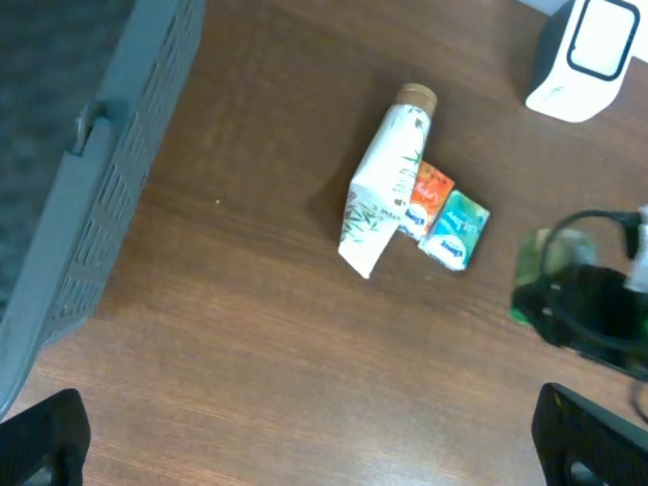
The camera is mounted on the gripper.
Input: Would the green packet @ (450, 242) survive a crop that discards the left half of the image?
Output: yes
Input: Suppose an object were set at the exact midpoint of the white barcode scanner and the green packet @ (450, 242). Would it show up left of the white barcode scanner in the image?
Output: yes
